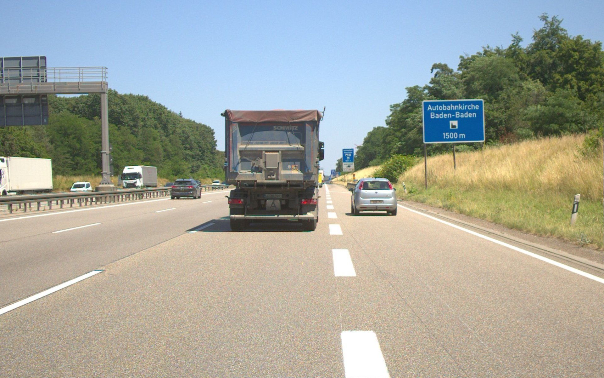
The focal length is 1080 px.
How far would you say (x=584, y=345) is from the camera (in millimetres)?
9840

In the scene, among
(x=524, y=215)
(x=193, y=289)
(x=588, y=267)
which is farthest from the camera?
(x=524, y=215)

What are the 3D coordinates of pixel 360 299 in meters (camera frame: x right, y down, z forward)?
(0.77, 1.43, 13.59)

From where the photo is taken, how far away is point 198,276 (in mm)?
16494

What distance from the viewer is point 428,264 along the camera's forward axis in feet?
62.0

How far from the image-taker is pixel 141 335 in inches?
412

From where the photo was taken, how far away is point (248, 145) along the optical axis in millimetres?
28076

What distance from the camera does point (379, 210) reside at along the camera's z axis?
4072cm

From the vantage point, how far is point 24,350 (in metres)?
9.50

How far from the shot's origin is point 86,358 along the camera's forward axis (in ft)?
29.7

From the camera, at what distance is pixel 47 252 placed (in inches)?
853

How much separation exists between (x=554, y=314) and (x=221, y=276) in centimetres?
602

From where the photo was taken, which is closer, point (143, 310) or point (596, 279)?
point (143, 310)

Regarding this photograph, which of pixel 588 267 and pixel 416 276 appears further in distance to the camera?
pixel 588 267

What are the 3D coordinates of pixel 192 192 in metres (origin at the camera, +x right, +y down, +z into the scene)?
(-7.37, 0.54, 73.82)

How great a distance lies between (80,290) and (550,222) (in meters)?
17.5

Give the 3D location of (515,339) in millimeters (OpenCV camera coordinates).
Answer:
(2049, 1449, 10233)

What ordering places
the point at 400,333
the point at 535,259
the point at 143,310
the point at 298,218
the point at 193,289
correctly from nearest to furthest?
the point at 400,333 < the point at 143,310 < the point at 193,289 < the point at 535,259 < the point at 298,218

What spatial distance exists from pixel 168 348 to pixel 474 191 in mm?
45856

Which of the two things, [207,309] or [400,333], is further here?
[207,309]

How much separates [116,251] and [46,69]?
51864 mm

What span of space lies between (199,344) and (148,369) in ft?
4.33

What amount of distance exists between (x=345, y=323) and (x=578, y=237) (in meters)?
13.9
